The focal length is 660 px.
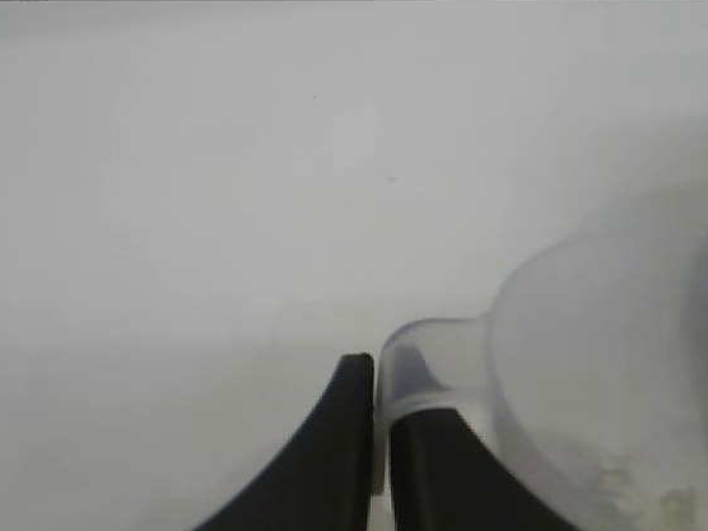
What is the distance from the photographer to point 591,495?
0.582ft

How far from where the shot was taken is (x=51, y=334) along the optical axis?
0.222m

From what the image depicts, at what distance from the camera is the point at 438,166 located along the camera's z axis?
0.286m

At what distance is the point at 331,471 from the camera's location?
0.268 feet

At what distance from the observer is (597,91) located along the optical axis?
330 millimetres

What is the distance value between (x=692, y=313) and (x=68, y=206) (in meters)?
0.236

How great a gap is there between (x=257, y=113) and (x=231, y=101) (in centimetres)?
1.9

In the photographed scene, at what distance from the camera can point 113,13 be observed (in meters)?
0.396

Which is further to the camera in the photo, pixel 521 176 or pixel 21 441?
pixel 521 176

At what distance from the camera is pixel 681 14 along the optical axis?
39.4cm

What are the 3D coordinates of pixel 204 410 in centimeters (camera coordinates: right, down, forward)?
(-4.4, 4.3, 20.0)

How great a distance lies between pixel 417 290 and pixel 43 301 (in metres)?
0.128

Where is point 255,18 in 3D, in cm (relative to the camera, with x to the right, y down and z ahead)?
(-5.8, -14.7, 39.2)

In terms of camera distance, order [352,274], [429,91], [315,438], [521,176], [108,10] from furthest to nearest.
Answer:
[108,10], [429,91], [521,176], [352,274], [315,438]

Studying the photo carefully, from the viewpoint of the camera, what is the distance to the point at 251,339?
219 millimetres

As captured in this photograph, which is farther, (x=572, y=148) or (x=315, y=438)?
(x=572, y=148)

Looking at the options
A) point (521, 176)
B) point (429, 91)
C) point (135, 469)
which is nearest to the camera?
point (135, 469)

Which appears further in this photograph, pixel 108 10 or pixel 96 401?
pixel 108 10

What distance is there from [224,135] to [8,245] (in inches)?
3.95

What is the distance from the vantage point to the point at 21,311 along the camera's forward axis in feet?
0.750

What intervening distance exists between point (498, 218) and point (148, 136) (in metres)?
0.161

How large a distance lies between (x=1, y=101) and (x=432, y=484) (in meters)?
0.321

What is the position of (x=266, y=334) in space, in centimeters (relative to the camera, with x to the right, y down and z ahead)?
(-2.9, 2.3, 22.0)
